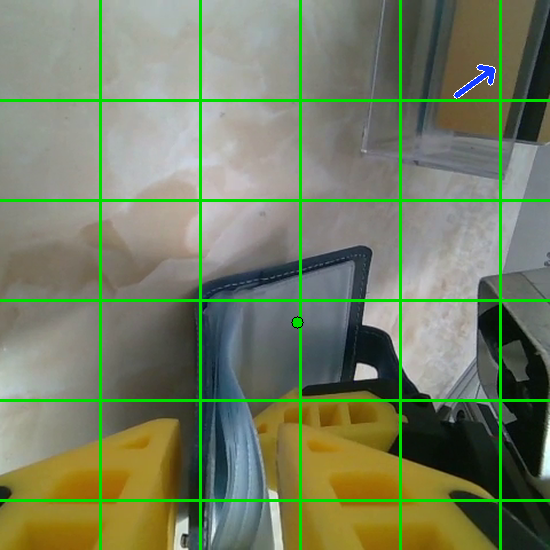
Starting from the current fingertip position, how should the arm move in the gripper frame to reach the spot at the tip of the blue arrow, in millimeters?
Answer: right: 94 millimeters, up: 69 millimeters and forward: 109 millimeters
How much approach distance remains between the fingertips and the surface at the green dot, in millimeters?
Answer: 85 millimeters
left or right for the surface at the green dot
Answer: right
